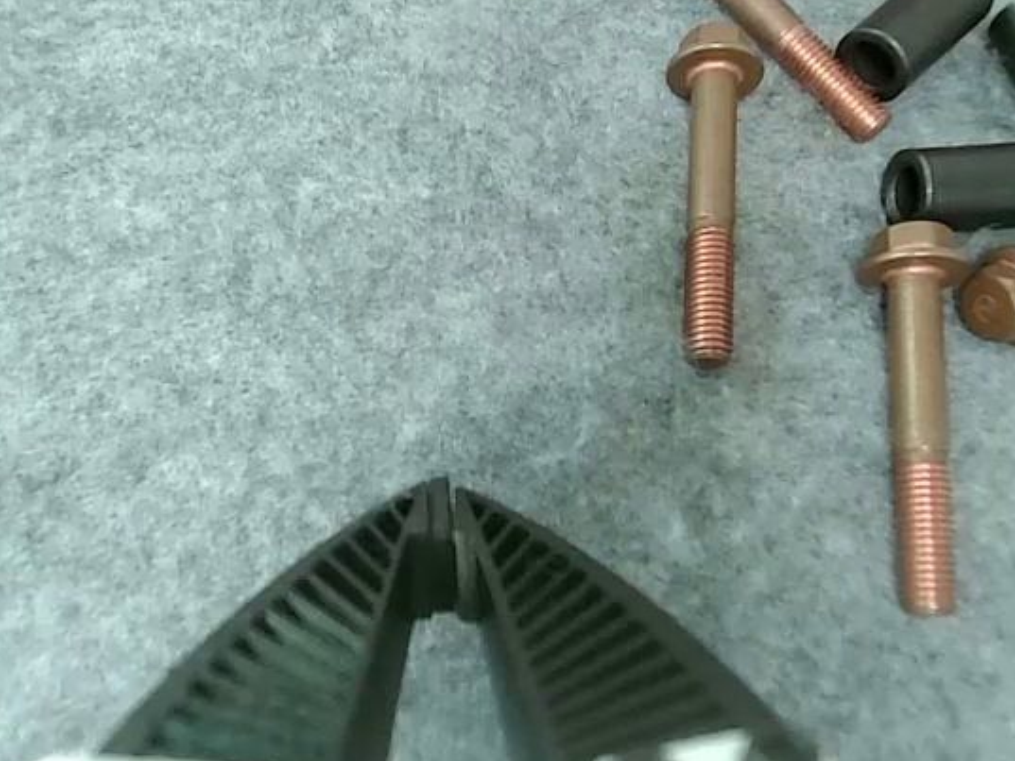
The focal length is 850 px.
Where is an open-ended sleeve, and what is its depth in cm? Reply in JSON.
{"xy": [983, 186], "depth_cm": 17.2}
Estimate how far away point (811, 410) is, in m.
0.170
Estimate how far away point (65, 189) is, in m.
0.180
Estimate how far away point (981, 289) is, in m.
0.169
